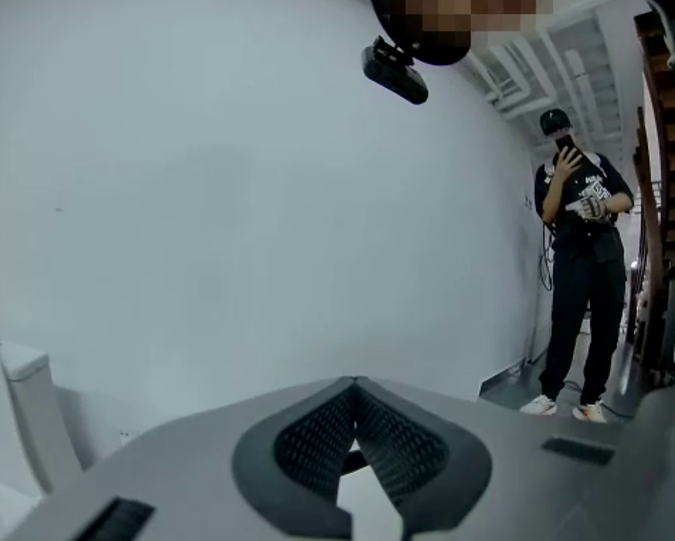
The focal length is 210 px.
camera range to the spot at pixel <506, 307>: 47.0 inches
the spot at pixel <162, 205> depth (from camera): 17.8 inches
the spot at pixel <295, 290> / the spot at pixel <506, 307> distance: 55.3 inches
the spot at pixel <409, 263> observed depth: 31.1 inches
